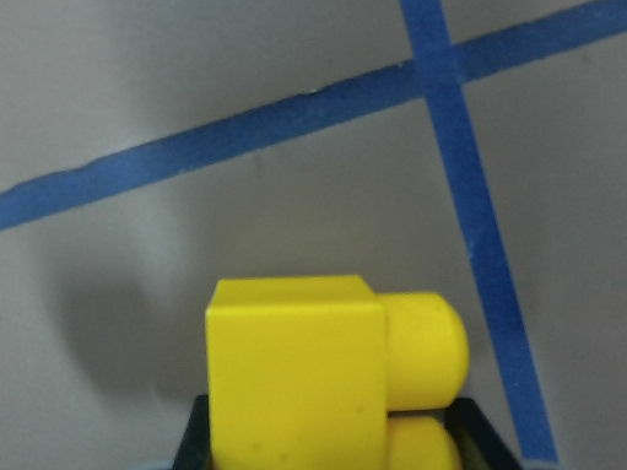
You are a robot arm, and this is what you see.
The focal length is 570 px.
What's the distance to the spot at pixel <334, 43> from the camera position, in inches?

Roughly 5.8 inches.

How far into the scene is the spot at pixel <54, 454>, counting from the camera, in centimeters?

Around 16.2 centimeters.

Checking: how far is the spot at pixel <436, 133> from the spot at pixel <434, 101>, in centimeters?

Looks like 0.8 centimeters.

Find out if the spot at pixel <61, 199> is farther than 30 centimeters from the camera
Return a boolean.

False

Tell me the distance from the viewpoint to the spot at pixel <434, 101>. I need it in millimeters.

Depth: 151 millimeters.

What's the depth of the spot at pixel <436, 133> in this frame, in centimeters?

Its depth is about 15.3 centimeters.

